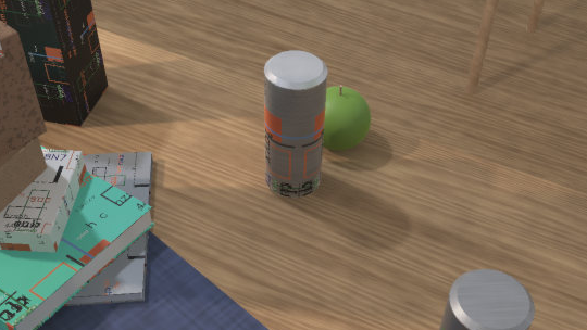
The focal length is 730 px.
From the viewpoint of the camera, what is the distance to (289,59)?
62.1 cm

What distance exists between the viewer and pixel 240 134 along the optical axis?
0.755m

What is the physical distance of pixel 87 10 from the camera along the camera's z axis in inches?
28.75

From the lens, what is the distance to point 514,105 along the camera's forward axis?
187.8cm

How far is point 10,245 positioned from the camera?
59.0 centimetres

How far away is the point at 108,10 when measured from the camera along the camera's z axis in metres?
2.150

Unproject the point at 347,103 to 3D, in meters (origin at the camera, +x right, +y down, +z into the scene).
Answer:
(0.051, -0.059, 0.702)

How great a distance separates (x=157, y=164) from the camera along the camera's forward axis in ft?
2.360

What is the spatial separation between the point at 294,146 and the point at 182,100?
200 millimetres

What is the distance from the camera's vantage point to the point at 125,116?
770 millimetres

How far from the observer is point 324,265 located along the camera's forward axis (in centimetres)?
63.1

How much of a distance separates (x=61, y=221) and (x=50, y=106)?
0.184m

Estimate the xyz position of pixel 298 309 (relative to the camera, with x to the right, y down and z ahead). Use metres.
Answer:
(0.004, 0.119, 0.597)

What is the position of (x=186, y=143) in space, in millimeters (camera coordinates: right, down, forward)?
(-107, -21, 742)
